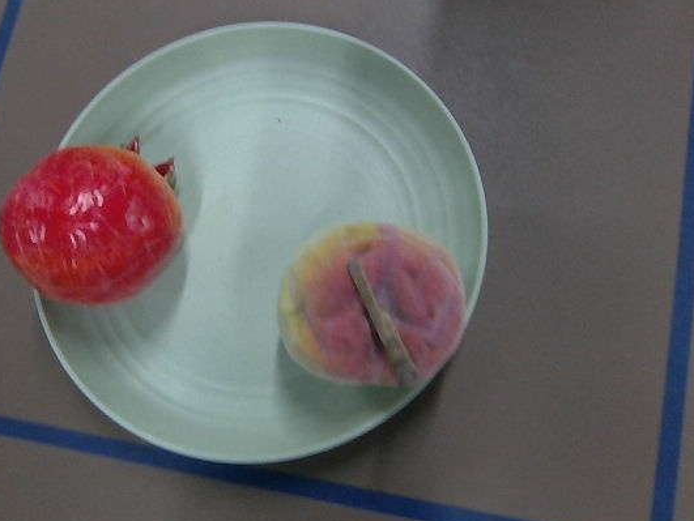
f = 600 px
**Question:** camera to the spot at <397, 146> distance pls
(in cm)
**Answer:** Its depth is about 32.1 centimetres.

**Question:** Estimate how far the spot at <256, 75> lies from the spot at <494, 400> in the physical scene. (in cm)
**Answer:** 21.5 centimetres

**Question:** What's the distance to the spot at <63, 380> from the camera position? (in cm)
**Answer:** Somewhere near 32.0 centimetres.

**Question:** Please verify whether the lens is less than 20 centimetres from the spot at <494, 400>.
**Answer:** No.

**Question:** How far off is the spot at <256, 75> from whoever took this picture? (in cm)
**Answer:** Approximately 33.2 centimetres.

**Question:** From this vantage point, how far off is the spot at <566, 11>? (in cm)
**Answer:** That's 34.2 centimetres.

